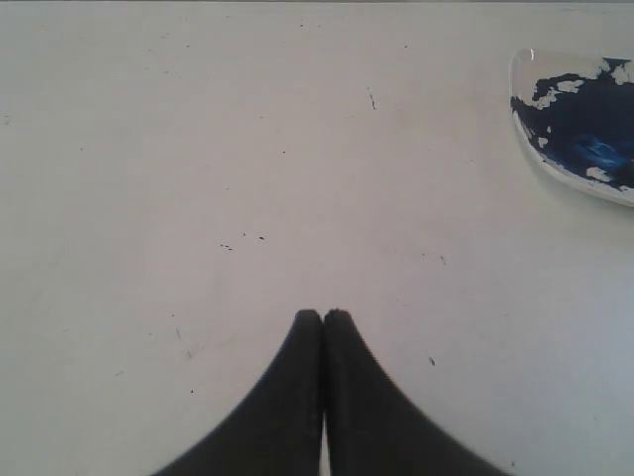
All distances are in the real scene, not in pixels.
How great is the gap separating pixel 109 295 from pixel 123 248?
3.9 cm

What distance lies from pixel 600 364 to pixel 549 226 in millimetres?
110

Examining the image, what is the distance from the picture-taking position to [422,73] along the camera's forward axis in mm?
522

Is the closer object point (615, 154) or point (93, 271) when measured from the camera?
point (93, 271)

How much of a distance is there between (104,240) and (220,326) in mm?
112

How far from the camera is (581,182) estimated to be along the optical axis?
37.5 centimetres

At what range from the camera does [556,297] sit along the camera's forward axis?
307 mm

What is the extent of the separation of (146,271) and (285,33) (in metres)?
0.382

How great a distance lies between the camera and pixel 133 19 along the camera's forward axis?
23.70 inches

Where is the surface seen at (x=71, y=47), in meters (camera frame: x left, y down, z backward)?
(0.269, -0.187, -0.543)

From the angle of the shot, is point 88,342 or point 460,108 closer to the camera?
point 88,342

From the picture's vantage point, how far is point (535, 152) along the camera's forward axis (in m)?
0.396

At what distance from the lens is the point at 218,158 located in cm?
40.4

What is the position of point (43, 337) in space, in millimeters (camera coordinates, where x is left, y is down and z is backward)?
(155, 69, -280)

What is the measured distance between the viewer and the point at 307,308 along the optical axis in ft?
0.971

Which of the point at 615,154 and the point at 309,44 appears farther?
the point at 309,44

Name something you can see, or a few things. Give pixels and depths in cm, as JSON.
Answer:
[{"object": "plate", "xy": [540, 159], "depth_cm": 39.1}]

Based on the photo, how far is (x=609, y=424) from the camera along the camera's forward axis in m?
0.249
